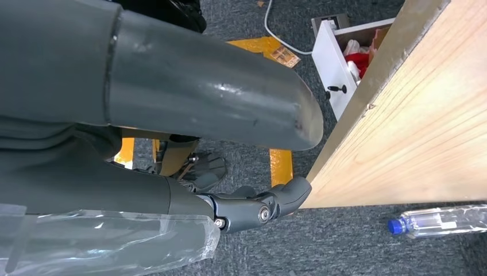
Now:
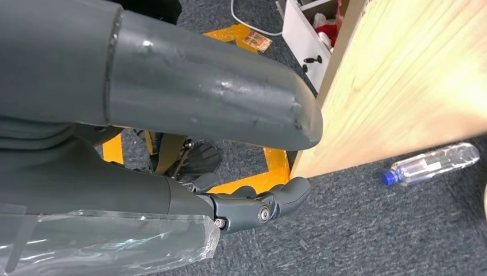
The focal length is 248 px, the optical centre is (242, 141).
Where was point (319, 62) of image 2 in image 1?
[343, 92]
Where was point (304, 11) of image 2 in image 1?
[337, 36]
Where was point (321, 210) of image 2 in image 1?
[318, 244]
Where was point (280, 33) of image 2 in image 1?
[310, 53]
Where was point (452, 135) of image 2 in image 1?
[475, 194]
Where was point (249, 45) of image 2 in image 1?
[276, 60]
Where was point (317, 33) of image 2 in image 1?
[347, 61]
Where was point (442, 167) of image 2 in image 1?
[458, 226]
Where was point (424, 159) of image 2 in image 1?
[439, 214]
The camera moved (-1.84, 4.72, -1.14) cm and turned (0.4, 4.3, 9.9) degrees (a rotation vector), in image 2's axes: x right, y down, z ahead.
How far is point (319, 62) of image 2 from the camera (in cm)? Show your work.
In image 1: (343, 92)
Lens distortion: small
Corrected for the turn = (343, 92) rotated by (-0.4, -4.3, -9.9) degrees = (312, 80)
Parallax in y = 80 - 62 = 18 px
Pixels from centre = 80 - 141 = -61 px
Depth = (focal length * move down - pixels from centre * move ahead) / parallax = (248 * 4.72 - (-61) * (-1.14)) / 18 = (1170.56 - 69.54) / 18 = 1101.02 / 18 = 61.2 cm
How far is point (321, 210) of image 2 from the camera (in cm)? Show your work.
In image 1: (318, 244)
Lens distortion: small
Corrected for the turn = (318, 244) rotated by (-0.4, -4.3, -9.9) degrees = (315, 231)
Parallax in y = 231 - 210 = 21 px
Pixels from centre = 231 - 141 = 90 px
Depth = (focal length * move down - pixels from centre * move ahead) / parallax = (248 * 4.72 - 90 * (-1.14)) / 21 = (1170.56 - (-102.6)) / 21 = 1273.16 / 21 = 60.6 cm
